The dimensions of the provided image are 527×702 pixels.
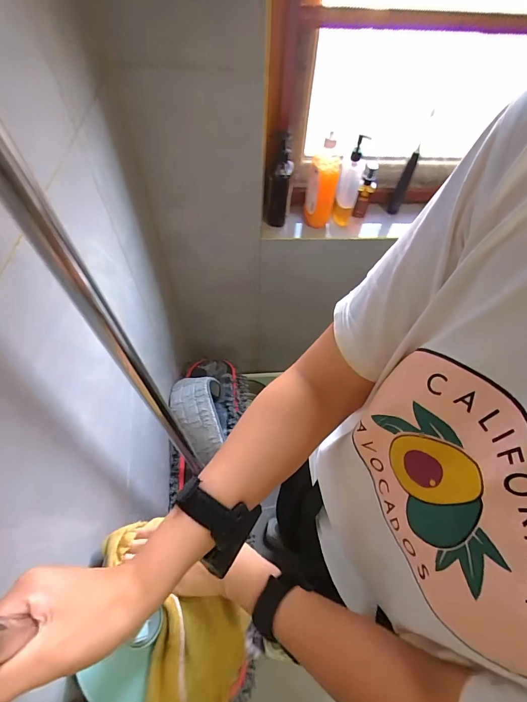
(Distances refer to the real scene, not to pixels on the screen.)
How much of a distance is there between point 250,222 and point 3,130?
2.842 ft

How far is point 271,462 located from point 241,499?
0.039m

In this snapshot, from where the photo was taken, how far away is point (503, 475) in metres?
0.182

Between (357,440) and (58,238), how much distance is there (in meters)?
0.286

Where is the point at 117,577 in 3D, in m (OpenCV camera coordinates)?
(-0.102, 0.157, 0.240)

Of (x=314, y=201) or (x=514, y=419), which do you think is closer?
(x=514, y=419)

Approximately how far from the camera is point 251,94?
61.2cm

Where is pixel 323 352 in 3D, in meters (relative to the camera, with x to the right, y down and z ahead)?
(0.056, 0.001, 0.322)

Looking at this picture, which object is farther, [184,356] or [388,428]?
[184,356]

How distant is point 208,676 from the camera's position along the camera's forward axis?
37.0 centimetres

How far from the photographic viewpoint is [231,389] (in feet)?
3.413

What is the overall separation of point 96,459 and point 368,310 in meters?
0.400

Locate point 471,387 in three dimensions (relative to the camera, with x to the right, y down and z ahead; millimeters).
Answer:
(123, 21, 204)

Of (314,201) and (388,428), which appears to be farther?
(314,201)

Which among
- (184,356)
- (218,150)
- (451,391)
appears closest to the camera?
(451,391)

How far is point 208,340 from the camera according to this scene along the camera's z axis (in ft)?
3.920

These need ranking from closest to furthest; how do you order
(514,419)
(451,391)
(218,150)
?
1. (514,419)
2. (451,391)
3. (218,150)

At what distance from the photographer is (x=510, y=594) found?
18.4cm

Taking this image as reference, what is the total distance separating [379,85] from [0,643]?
3.523ft

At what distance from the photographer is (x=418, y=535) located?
246mm

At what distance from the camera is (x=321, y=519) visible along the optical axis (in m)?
0.483

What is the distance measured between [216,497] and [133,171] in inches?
30.97

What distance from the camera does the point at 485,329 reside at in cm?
19.6
